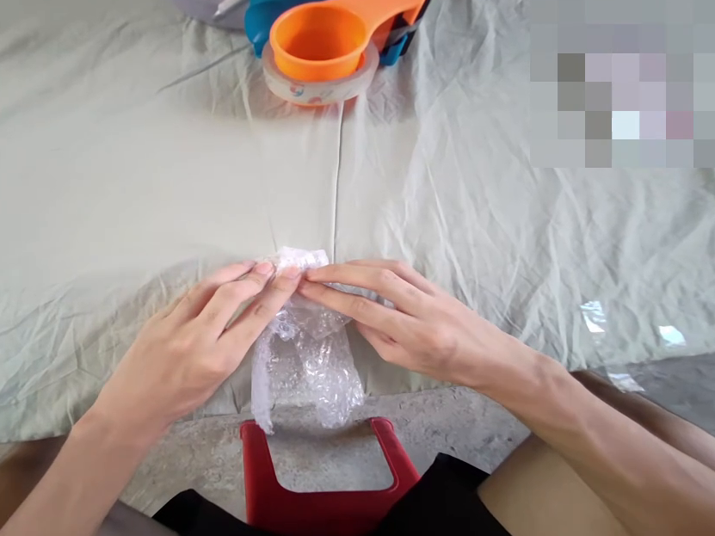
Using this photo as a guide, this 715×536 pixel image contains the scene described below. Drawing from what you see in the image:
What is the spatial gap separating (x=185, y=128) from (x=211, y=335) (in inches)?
10.34

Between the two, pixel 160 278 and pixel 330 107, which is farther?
pixel 330 107

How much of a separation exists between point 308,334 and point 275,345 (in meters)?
0.050

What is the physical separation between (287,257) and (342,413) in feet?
0.487

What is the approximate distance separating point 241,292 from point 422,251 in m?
0.182

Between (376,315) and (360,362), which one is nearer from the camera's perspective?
(376,315)

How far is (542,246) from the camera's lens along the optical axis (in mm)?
317

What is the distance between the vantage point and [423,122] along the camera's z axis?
304 mm

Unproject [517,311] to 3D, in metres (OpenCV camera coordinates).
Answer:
(0.132, 0.053, 0.295)

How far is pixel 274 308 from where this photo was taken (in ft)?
0.527

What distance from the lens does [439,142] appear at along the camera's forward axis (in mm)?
307

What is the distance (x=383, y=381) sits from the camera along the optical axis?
24.0cm

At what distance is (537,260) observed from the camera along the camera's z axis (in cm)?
31.2

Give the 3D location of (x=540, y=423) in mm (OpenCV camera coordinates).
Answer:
(113, 136, 218)

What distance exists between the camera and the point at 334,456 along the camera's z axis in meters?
0.673

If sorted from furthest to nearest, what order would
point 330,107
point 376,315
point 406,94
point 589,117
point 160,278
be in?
point 589,117, point 406,94, point 330,107, point 160,278, point 376,315

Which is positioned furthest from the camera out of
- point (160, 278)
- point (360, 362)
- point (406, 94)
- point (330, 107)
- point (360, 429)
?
point (360, 429)

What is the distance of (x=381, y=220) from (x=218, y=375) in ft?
0.710

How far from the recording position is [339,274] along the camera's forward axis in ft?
0.576

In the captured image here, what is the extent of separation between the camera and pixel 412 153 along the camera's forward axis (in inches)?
11.59

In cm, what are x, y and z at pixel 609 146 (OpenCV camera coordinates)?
(22.8, -15.3, 36.0)

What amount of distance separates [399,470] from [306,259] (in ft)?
2.022

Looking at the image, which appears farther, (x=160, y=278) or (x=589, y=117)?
(x=589, y=117)
